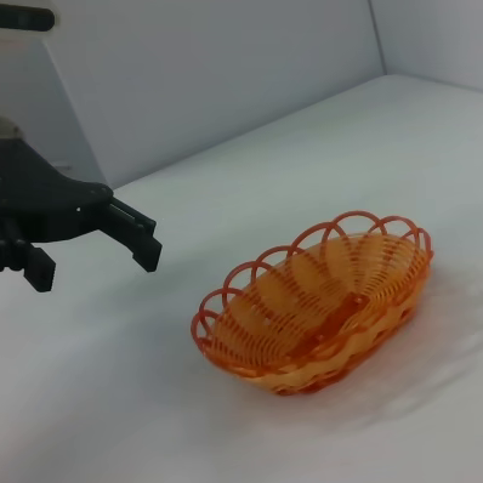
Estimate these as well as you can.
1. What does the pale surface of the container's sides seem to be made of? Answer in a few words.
Woven strips, likely plastic or wicker
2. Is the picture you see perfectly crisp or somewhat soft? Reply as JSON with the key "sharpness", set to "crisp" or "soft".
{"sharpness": "soft"}
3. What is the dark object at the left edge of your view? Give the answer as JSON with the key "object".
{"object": "robot gripper"}
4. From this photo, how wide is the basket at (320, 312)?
around 16.1 centimeters
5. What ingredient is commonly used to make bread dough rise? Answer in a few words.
Yeast
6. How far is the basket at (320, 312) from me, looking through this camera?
around 51.4 centimeters
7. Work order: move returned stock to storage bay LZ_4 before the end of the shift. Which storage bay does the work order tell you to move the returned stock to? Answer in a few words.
Bay LZ_4
